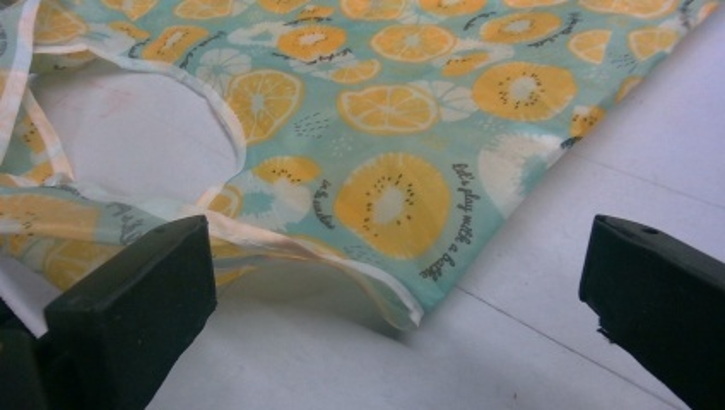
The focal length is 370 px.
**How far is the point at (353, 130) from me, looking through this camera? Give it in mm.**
About 171 millimeters.

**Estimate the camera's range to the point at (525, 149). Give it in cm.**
About 15.1 centimeters.

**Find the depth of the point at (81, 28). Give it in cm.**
About 25.2 centimeters.

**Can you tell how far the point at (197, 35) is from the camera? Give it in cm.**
About 25.0 centimeters.

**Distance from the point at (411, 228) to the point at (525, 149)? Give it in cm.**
About 5.8 centimeters.

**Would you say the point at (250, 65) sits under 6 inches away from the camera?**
No.

